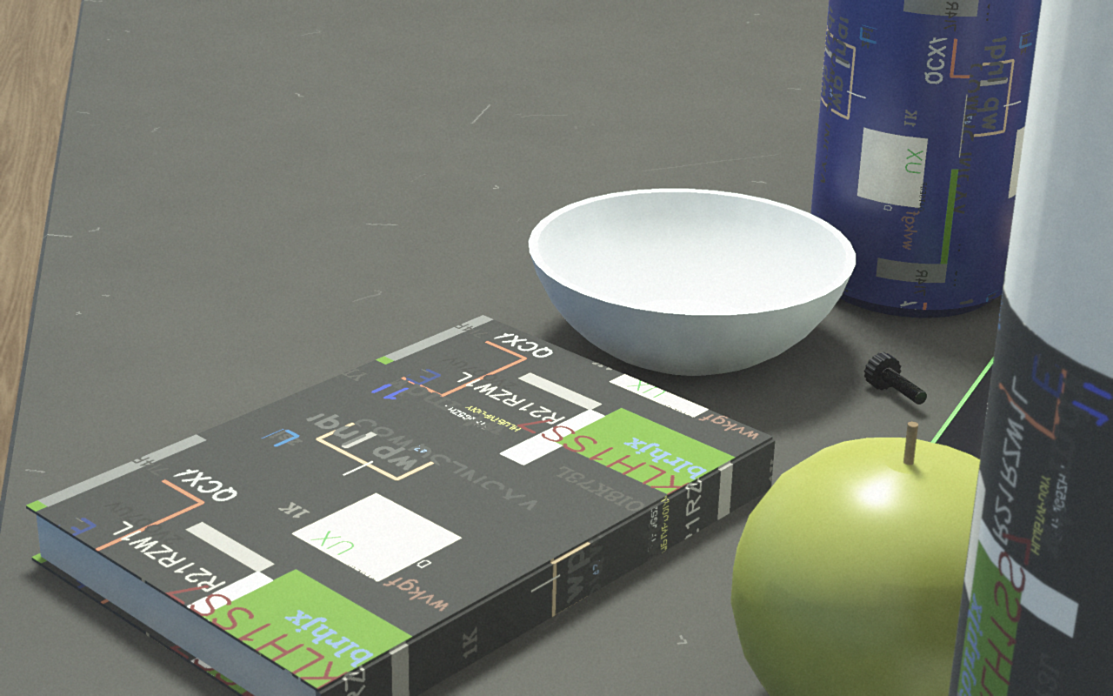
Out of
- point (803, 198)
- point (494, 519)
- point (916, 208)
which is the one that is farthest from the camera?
point (803, 198)

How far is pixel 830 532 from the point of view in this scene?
1.451ft

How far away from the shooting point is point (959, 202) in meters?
0.679

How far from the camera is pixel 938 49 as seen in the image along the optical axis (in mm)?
655

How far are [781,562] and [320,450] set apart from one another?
0.171 metres

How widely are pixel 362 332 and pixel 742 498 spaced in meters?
0.170

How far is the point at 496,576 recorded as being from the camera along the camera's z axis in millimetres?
508

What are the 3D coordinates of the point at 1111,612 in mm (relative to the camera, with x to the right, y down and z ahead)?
(93, 44, 324)

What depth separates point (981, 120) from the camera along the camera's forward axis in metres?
0.667

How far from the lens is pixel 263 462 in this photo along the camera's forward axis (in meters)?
0.560

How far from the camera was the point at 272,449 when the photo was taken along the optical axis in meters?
0.567

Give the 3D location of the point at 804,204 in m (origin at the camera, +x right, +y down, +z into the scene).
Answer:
(0.103, -0.059, 0.804)

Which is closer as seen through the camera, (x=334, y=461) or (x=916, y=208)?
(x=334, y=461)

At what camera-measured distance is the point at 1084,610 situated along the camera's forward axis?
1.075 ft

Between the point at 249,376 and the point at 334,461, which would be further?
the point at 249,376

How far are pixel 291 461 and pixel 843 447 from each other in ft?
0.569

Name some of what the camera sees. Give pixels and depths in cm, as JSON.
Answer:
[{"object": "bowl", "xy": [690, 273], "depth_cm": 70.9}, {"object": "book", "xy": [399, 514], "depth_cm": 53.5}]

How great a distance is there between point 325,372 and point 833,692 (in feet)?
0.863
